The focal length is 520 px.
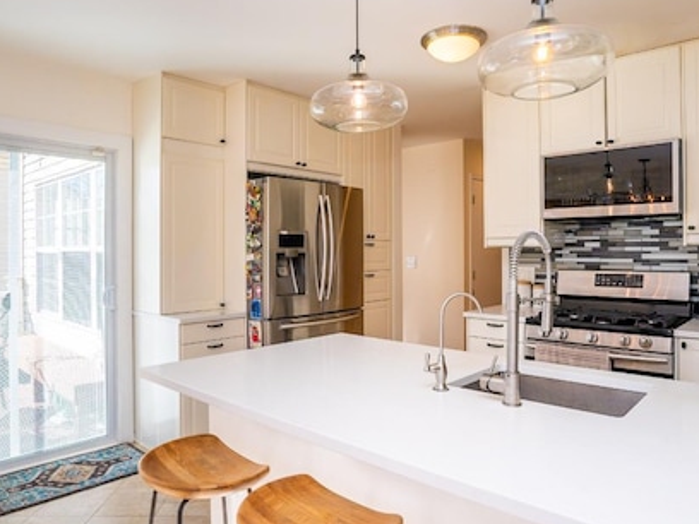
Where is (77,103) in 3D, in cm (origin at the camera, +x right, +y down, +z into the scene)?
(-175, -103, 335)

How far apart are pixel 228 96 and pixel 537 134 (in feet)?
6.98

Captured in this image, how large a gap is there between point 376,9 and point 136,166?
201 cm

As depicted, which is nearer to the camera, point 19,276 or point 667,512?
point 667,512

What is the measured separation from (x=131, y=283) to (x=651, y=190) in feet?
10.9

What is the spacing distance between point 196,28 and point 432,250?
3.46 metres

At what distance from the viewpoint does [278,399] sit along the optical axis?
152 cm

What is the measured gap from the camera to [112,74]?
3421 millimetres

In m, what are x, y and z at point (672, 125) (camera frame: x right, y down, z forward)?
(1.82, -0.77, 2.90)

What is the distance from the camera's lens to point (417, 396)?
1534 millimetres

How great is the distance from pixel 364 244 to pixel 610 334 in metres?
2.08

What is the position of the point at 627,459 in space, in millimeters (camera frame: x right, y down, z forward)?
(563, 400, 1058)

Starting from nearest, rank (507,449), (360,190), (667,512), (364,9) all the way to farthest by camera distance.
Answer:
(667,512)
(507,449)
(364,9)
(360,190)

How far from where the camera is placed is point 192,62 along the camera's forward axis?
317cm

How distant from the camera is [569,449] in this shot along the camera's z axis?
1.12m

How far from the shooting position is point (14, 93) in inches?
122

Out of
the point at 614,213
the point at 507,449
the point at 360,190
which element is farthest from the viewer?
the point at 360,190

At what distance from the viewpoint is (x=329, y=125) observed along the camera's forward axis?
204cm

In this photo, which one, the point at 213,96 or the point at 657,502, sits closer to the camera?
the point at 657,502

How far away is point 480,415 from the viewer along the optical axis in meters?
1.36

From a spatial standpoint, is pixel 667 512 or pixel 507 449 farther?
pixel 507 449

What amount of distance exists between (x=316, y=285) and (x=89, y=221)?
62.3 inches

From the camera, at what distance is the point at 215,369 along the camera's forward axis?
191 cm
